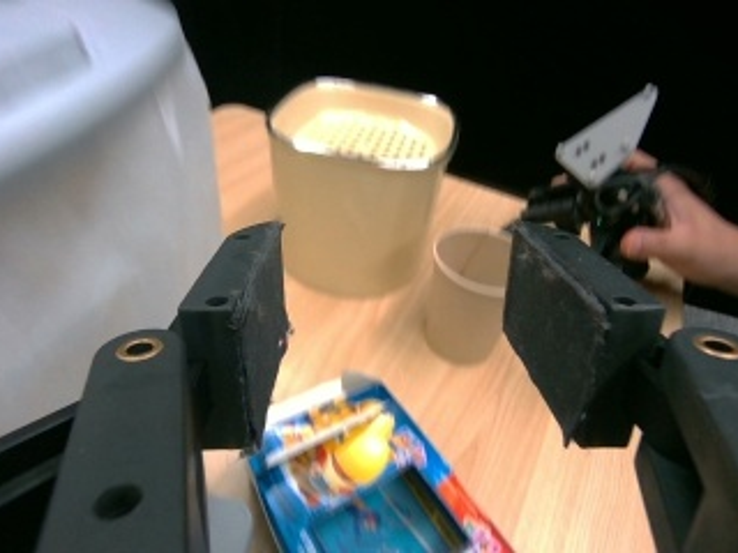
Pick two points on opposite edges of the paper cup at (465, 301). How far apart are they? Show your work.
Real span: about 9.9 cm
Edge pixels: (459, 363), (473, 230)
Apparent span = sqrt((473 - 459)^2 + (363 - 230)^2) = 134 px
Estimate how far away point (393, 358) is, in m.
0.375
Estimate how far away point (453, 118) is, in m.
0.408
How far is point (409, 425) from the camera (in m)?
0.281
